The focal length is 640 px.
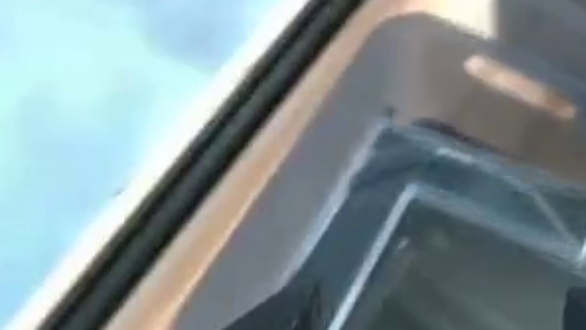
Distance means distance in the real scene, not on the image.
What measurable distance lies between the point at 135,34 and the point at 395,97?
1365 millimetres

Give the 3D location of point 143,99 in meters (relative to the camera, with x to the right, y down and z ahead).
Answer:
(-0.330, -0.145, 1.535)

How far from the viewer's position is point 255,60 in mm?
398

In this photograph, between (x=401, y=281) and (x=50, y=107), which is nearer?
(x=401, y=281)

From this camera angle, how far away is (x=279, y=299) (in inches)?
3.89

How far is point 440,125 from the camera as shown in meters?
0.35

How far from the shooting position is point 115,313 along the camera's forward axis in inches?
14.18

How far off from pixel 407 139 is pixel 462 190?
43 millimetres

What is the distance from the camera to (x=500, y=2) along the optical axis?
346mm

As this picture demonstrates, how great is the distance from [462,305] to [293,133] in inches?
5.61

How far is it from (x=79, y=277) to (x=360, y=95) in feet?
0.58

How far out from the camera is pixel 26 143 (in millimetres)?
1541

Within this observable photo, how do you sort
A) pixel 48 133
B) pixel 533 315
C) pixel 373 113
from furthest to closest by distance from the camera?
pixel 48 133, pixel 373 113, pixel 533 315

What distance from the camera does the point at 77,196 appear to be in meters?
1.46

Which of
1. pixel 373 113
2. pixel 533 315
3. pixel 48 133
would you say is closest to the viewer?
pixel 533 315

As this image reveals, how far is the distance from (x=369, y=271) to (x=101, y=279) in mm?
146

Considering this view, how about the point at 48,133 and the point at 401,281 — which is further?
the point at 48,133

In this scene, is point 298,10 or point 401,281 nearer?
point 401,281

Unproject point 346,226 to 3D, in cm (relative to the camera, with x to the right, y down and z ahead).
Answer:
(2.9, 3.2, 33.4)

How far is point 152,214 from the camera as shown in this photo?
372 mm

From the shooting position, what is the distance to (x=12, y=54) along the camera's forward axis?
1.65m

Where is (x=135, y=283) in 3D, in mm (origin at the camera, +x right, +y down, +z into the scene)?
(-84, 66, 365)

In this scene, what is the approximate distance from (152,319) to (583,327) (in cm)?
29.5
